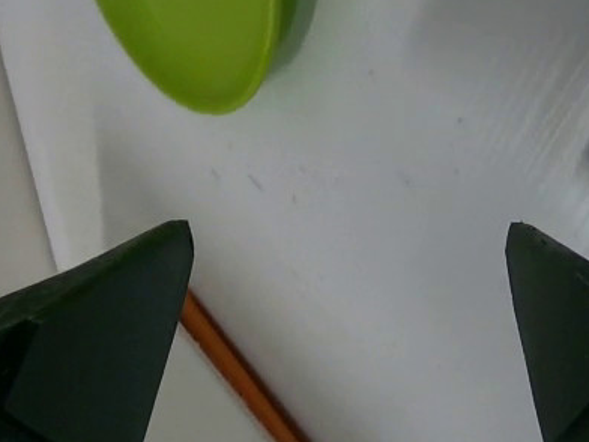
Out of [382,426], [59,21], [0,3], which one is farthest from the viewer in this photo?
[0,3]

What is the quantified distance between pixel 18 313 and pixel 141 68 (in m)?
0.214

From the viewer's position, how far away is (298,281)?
0.307 m

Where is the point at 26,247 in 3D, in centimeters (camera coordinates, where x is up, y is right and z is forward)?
(-2.8, -30.6, 72.5)

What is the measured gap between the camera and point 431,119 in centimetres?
18.4

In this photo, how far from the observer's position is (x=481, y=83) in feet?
0.534

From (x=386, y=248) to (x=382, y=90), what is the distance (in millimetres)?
69

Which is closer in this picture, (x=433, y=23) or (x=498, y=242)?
(x=433, y=23)

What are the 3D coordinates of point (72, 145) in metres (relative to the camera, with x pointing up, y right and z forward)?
(0.062, -0.177, 0.495)

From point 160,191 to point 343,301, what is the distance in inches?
6.59

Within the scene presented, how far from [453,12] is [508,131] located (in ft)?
0.124

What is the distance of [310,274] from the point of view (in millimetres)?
293

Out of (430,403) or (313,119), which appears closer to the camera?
(313,119)

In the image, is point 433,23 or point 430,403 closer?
point 433,23

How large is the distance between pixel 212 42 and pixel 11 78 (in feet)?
1.209

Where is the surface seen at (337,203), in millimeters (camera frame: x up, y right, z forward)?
(7, 18, 247)

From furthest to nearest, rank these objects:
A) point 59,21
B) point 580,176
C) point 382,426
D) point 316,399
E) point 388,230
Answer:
point 59,21
point 316,399
point 382,426
point 388,230
point 580,176

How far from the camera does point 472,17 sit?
0.154m

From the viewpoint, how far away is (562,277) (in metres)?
0.103

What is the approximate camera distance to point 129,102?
0.366m

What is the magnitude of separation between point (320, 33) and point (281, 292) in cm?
16.2

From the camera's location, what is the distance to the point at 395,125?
0.199 m

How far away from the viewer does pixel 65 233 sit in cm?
65.5
